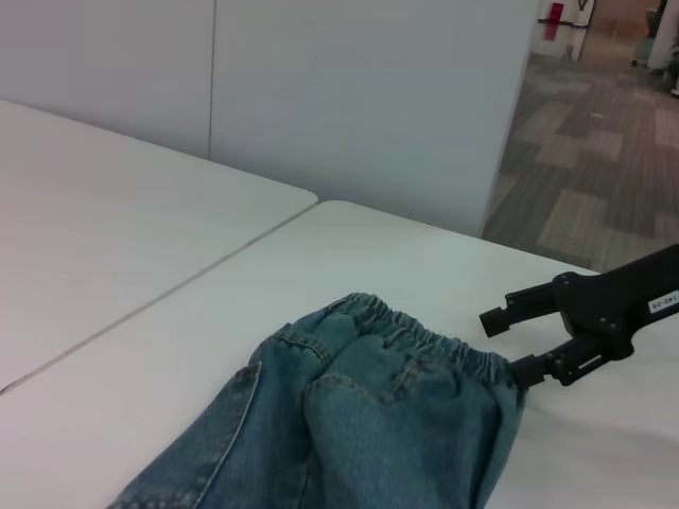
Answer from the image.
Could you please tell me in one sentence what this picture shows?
A black two-fingered gripper reaches in from the right toward a blue denim garment with a gathered waistband, which lies on a white table.
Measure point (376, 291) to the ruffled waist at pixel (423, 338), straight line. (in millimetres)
Approximately 147mm
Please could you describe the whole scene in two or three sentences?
A blue denim garment with an elasticated, gathered waistband is on a white tabletop, with a black gripper at its right side. A pale panel stands behind the table. Beyond it, at the upper right, is a floor patterned in grey and brown tones, with a red object in the background.
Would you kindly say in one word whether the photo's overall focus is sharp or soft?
Soft
